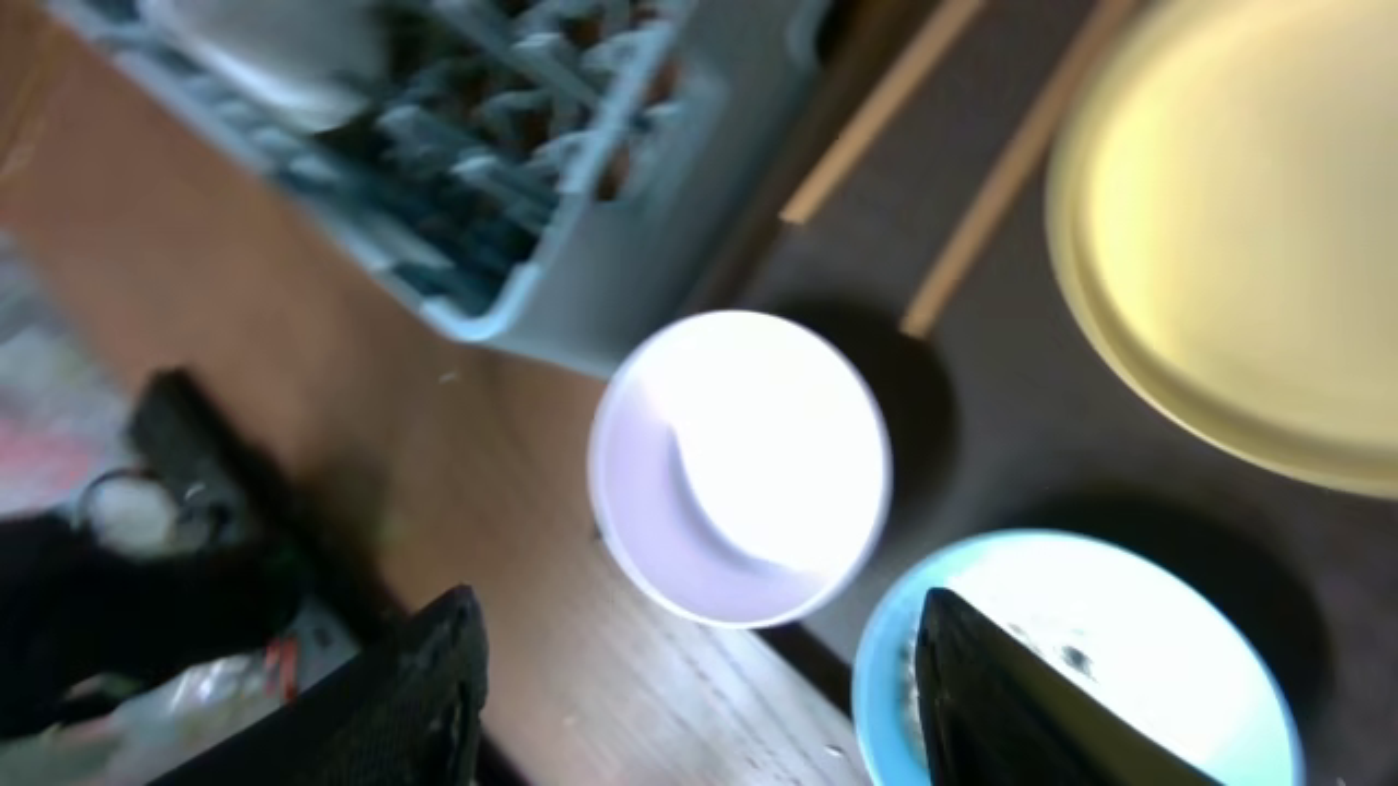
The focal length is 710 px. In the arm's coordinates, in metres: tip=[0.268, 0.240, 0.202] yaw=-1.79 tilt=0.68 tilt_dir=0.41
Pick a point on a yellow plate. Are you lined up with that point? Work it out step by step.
Yellow plate: at (1226, 177)
Going straight down, the gripper lands at: (922, 529)
Offset right in the image ≈ 0.106 m
Offset up in the image ≈ 0.125 m
Image right, in the arm's axes = (cos(yaw), sin(yaw)) = (cos(-1.79), sin(-1.79)) = (-0.217, -0.976)
Image up, in the arm's axes = (-sin(yaw), cos(yaw)) = (0.976, -0.217)
Move = offset right · image right + offset up · image up = 0.106 · (-0.217, -0.976) + 0.125 · (0.976, -0.217) = (0.099, -0.131) m
Target = tip + move = (0.268, 0.240) + (0.099, -0.131) = (0.367, 0.109) m
Distance to move = √(0.099² + (-0.131)²) = 0.164 m
Lined up (within 0.02 m)? 0.164 ≥ 0.02, so no
